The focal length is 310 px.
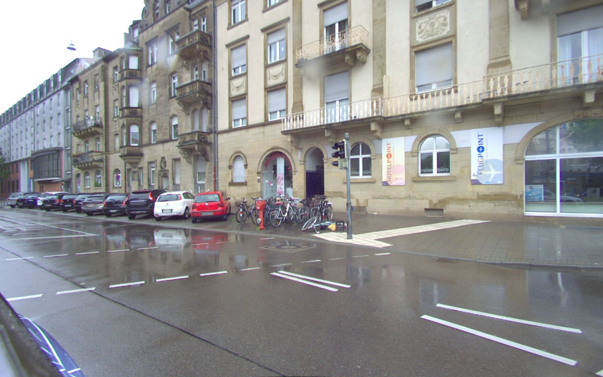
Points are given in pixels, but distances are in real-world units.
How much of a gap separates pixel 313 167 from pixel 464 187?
27.9ft

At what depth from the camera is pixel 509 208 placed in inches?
475

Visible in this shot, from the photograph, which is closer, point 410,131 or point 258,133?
point 410,131

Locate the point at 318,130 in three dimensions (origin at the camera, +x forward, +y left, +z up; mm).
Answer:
(16763, -1143, 2940)

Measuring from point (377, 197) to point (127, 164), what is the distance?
87.9 feet

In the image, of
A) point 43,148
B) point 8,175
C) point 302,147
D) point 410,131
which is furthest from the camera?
point 8,175

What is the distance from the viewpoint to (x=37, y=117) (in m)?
52.4

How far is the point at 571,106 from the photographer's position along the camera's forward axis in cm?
1098

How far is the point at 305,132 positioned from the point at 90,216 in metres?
16.3

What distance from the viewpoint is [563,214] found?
11.3m

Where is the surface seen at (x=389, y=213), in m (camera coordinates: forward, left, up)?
(14.98, -4.45, -1.23)

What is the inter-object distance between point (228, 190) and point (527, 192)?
17.1 metres

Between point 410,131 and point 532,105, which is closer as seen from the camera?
point 532,105

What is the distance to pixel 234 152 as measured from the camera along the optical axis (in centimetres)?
2190

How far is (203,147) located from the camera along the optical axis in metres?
23.3

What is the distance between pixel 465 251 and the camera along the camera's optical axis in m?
13.0

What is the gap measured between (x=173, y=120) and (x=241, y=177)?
10.0 m

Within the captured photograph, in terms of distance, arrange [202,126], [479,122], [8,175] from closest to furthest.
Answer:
1. [479,122]
2. [202,126]
3. [8,175]

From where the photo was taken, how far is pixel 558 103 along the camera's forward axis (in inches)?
441

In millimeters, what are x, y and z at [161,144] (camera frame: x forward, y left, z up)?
(27792, 12028, 3697)

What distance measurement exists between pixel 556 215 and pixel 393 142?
22.1ft

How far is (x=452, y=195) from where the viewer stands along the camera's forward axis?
1333 cm

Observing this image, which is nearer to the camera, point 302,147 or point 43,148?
point 302,147
